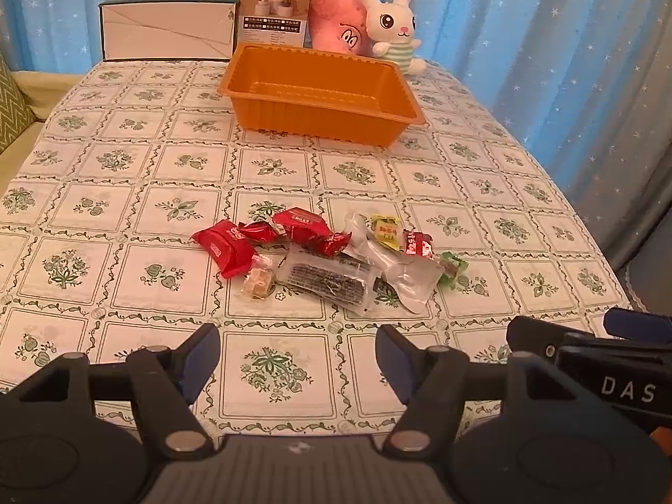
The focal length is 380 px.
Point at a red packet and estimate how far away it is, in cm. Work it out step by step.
Position in the image: (229, 248)
Edges: (210, 227), (246, 271)
Size in pixels = sqrt((246 - 210)^2 + (271 - 227)^2) = 57 px
Actual size: about 5.3 cm
Distance from the camera = focal length * actual size / size in pixels = 380 * 5.3 / 57 = 35.3 cm
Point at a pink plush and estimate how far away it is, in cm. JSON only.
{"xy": [335, 9], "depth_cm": 66.6}
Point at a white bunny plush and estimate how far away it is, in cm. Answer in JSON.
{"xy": [389, 23], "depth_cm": 65.1}
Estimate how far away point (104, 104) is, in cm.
52.5
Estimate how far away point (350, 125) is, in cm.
48.8
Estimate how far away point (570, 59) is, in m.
0.783
